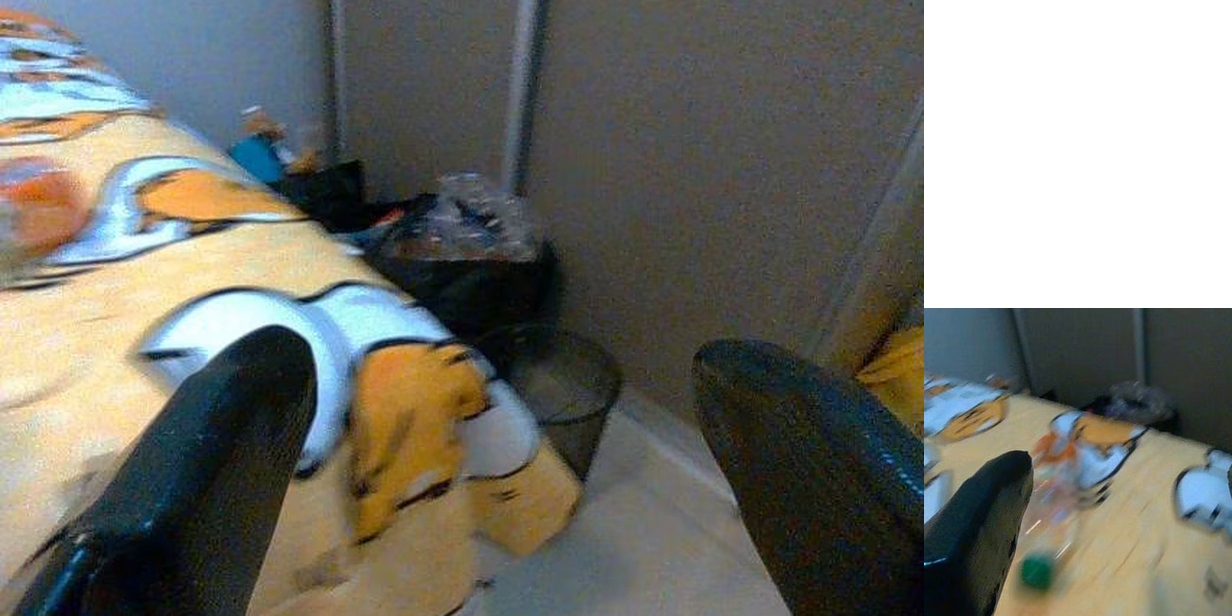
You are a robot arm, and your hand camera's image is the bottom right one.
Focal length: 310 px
the green cap seen at (1037, 571) physical width = 25 mm
